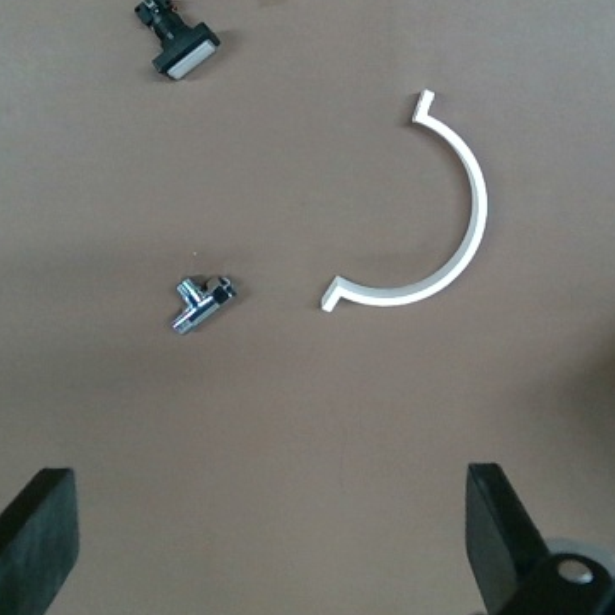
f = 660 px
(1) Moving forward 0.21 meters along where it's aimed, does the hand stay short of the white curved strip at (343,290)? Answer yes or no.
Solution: Yes
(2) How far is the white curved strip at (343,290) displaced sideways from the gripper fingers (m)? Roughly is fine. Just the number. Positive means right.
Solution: 0.03
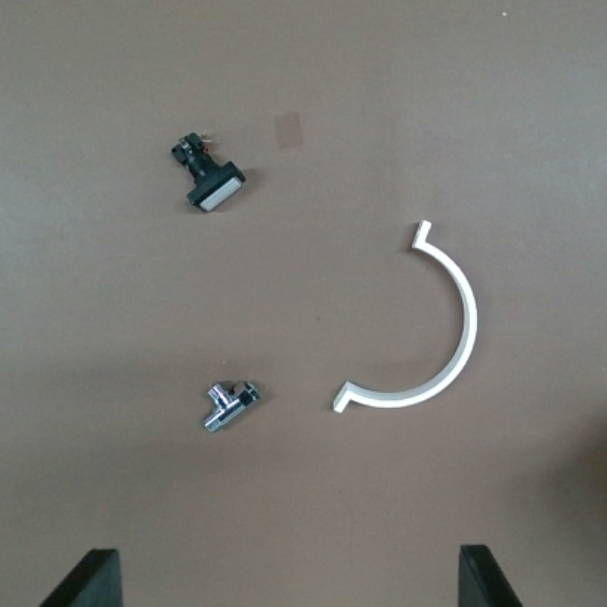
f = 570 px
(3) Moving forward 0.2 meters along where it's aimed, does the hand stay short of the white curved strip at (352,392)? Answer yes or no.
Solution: Yes
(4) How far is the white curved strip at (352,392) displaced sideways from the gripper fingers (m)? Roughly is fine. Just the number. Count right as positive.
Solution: 0.03
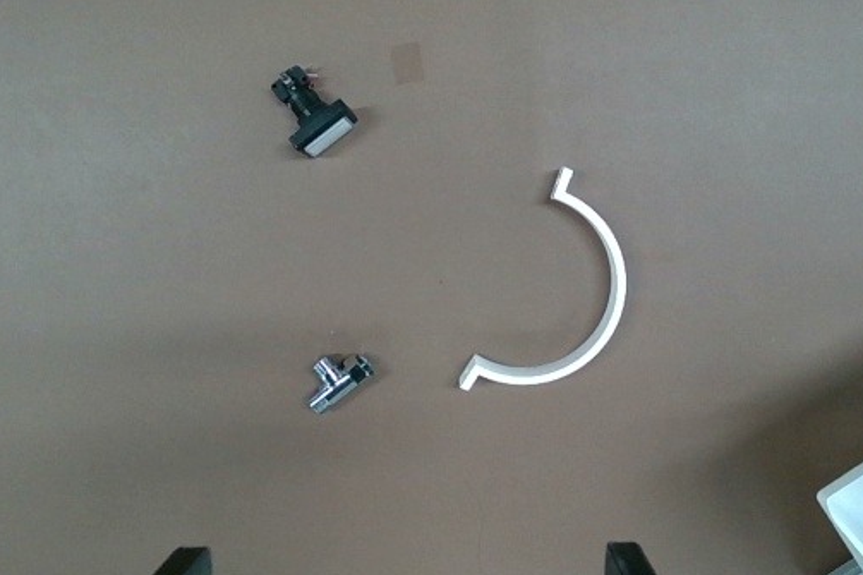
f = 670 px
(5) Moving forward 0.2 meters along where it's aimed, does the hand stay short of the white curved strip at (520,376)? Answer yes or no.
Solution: Yes
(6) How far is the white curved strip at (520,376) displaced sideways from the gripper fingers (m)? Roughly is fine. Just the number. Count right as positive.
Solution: 0.06
